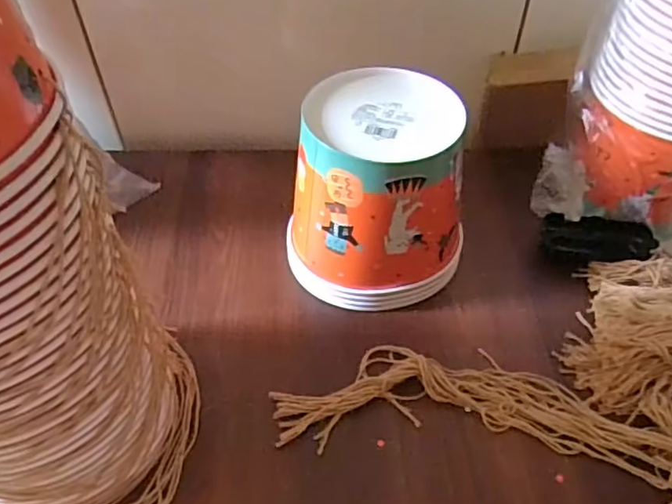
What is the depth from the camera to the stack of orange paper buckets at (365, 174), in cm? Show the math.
Opposite edges: (376, 66), (376, 310)
Physical span across the view ≈ 21.7 cm
Apparent span = 310 − 66 = 244 px
Focal length ≈ 590 px
Depth = focal length × physical span / apparent span = 590 × 21.7 / 244 = 52.5 cm
